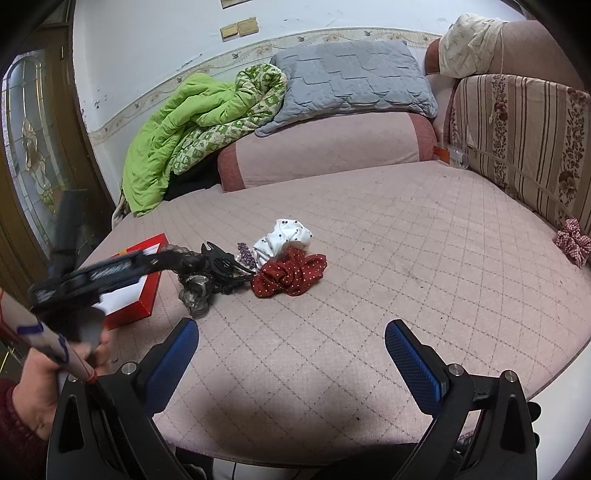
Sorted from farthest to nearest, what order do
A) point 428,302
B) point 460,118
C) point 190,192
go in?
point 190,192 → point 460,118 → point 428,302

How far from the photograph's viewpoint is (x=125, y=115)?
834 mm

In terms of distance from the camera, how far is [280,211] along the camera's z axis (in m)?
0.52

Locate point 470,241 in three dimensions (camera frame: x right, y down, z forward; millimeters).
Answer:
(291, -22, 285)

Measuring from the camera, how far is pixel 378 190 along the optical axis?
0.50 meters

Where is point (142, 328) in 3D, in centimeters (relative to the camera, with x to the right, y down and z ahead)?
(-22.9, 11.2, 28.0)

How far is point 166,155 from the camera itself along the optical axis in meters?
0.75

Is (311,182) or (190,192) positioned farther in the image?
(190,192)

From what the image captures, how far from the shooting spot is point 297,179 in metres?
0.70

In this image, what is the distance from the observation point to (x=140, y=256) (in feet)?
0.55

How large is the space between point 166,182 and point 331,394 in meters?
0.94

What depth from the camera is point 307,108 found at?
628 millimetres

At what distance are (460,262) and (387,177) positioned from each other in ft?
1.22

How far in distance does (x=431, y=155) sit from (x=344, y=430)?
0.83 metres

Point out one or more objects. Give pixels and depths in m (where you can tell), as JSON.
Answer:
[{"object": "checked scrunchie", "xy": [574, 242]}, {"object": "green blanket", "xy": [184, 126], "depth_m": 0.738}, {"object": "striped cushion", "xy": [524, 140]}, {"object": "red scrunchie", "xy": [290, 277], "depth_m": 0.269}, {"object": "pink quilted bed", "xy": [369, 258], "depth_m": 0.317}]

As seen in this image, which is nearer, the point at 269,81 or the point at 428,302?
the point at 428,302

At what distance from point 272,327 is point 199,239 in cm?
33.1

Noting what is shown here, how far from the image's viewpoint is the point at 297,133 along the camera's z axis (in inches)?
26.72
